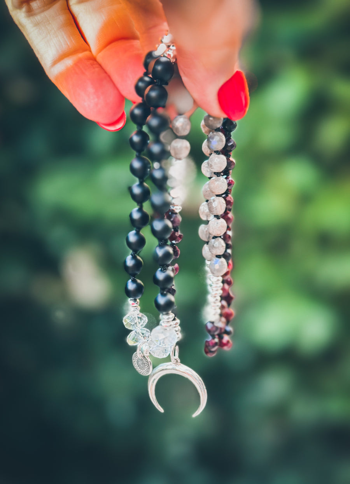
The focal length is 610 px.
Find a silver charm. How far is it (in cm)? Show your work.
Position in the image: (176, 371)
Edges: (154, 369), (206, 394)
Span in the image = sqrt((206 - 154)^2 + (394 - 369)^2) = 58 px
True span: about 2.1 cm
Depth = focal length * true span / span in the image = 610 * 2.1 / 58 = 22.1 cm
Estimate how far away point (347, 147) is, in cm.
29.7
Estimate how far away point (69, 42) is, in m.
0.202
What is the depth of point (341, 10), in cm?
28.6
